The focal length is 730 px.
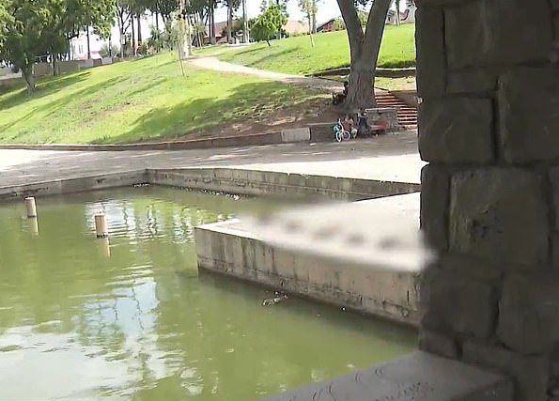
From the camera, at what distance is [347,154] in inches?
586

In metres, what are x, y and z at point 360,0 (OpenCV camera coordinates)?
(2.82, -6.99, 25.59)

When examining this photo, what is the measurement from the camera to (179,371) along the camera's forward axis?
5301mm

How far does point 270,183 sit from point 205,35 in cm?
4910

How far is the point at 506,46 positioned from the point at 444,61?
9.4 inches

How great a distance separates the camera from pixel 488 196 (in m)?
2.21

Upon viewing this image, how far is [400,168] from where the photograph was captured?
38.8 ft

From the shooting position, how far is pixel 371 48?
18.6 m

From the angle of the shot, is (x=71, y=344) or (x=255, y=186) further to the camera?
(x=255, y=186)

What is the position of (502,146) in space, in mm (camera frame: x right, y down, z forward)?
(663, -162, 2177)

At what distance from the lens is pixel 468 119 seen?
2252 millimetres

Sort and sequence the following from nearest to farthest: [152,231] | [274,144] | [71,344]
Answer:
[71,344]
[152,231]
[274,144]

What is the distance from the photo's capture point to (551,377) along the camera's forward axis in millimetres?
2232

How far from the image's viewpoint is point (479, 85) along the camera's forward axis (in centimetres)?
223

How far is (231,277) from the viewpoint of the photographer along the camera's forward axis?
7.44m

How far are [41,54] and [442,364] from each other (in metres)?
39.9

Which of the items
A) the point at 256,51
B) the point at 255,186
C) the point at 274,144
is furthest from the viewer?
the point at 256,51

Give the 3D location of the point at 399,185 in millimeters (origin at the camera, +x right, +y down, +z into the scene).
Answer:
(1656, -207, 10062)

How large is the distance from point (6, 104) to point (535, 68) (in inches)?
1405

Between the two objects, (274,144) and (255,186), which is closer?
(255,186)

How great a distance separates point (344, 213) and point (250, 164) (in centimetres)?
681

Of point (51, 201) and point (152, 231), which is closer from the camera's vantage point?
point (152, 231)

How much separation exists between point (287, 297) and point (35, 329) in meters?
2.29
